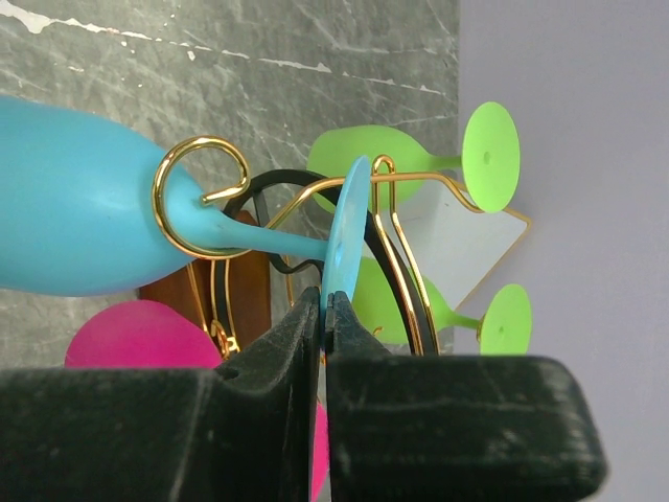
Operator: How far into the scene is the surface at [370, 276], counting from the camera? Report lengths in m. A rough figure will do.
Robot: ~0.39 m.
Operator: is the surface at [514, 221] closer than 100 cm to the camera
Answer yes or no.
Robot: Yes.
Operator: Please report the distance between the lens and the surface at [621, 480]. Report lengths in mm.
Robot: ~552 mm.
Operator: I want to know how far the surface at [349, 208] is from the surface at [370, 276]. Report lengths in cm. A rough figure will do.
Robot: ~23 cm.
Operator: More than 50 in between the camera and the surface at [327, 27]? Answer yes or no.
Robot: No.
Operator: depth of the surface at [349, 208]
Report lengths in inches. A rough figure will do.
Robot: ~6 in.
